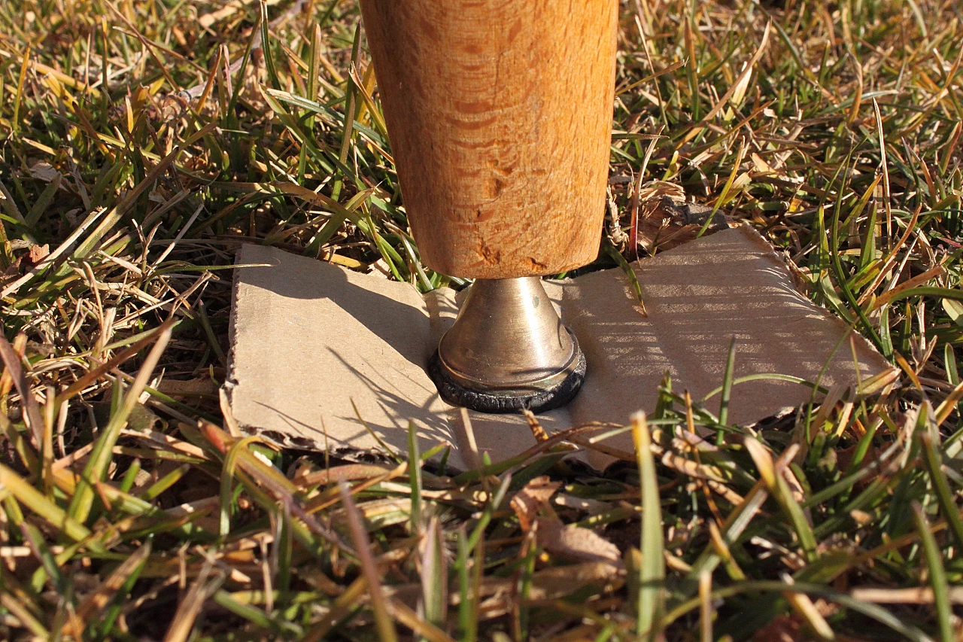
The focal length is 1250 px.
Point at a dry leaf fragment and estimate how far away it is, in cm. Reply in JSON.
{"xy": [557, 529], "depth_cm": 23.2}
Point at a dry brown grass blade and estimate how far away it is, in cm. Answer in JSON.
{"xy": [105, 592], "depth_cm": 21.9}
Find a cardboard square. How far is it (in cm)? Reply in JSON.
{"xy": [389, 337], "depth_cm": 29.5}
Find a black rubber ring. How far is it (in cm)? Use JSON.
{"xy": [506, 402], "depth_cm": 28.3}
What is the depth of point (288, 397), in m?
0.26
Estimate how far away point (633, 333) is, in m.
0.30
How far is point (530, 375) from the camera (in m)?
0.28
